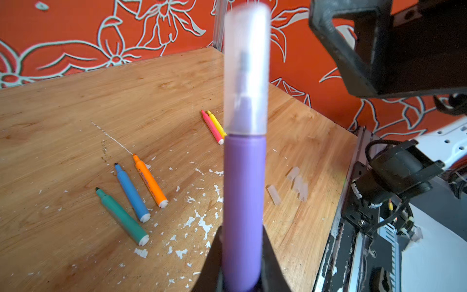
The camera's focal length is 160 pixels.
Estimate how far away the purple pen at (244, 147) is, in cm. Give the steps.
Actual size ≈ 1.3 cm
Edges: (224, 147), (265, 148)
Apparent size = √((265 − 224)² + (148 − 147)²) = 41 px
Distance = focal length × actual size / apparent size = 160 × 1.3 / 41 = 5.1 cm
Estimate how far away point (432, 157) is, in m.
0.281
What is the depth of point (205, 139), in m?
0.404
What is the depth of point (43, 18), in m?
0.379
